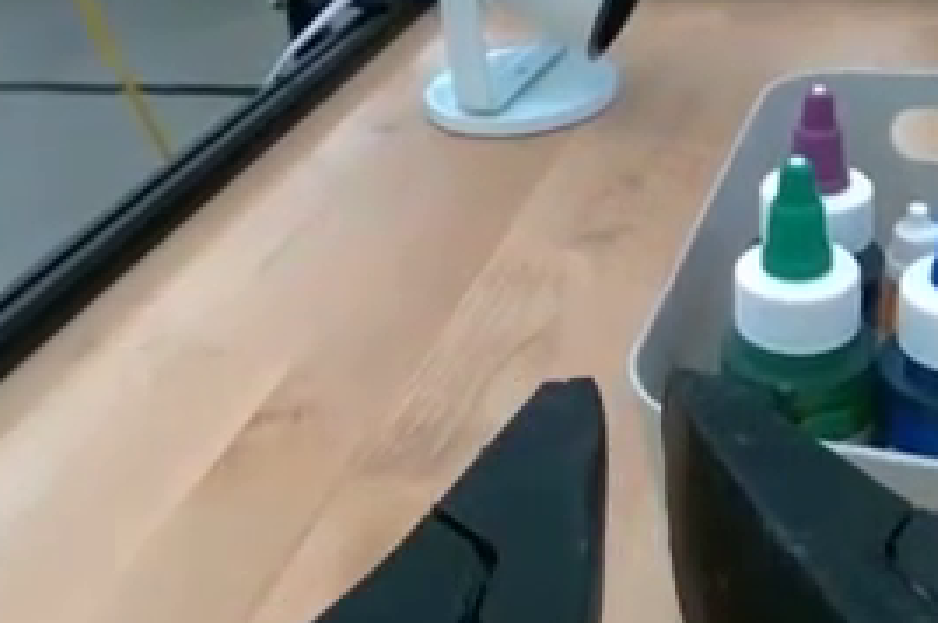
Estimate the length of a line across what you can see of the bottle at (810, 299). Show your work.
Physical size ≈ 2.6 cm
Edge pixels: (736, 299), (859, 299)
Apparent size = 859 - 736 = 123 px
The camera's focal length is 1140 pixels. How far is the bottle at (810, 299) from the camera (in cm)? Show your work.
Depth = focal length × physical size / apparent size = 1140 × 2.6 / 123 = 24.1 cm
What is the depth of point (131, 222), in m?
0.511
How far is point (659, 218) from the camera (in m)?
0.479
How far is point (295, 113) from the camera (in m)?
0.624
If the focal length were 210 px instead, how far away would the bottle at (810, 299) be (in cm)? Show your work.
Depth = focal length × physical size / apparent size = 210 × 2.6 / 123 = 4.4 cm
